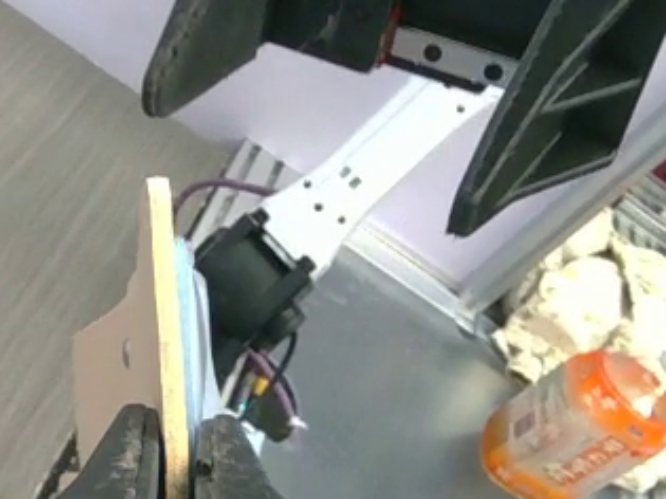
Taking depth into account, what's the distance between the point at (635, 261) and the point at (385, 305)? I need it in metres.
0.302 metres
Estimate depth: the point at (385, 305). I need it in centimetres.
93.1 centimetres
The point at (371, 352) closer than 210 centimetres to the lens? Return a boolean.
true
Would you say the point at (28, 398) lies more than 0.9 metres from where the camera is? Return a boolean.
false
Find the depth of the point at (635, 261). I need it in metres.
1.054 metres
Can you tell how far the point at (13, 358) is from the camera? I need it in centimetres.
63.1 centimetres
